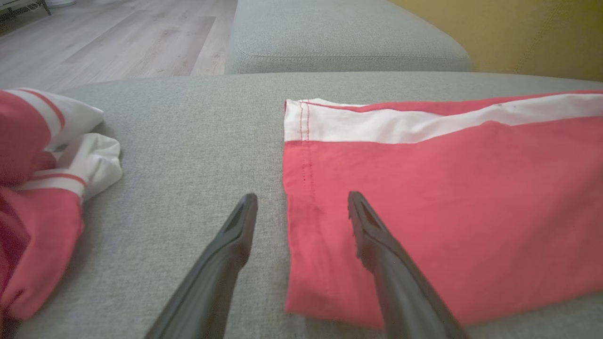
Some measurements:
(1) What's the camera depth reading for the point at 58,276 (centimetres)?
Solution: 9.7
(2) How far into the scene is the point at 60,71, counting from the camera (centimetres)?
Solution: 108.5
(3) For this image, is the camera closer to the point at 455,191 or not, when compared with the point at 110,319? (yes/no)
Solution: No
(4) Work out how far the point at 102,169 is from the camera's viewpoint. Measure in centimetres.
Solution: 13.8
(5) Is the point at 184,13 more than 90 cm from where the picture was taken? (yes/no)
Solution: Yes
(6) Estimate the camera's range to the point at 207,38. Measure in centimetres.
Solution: 145.9
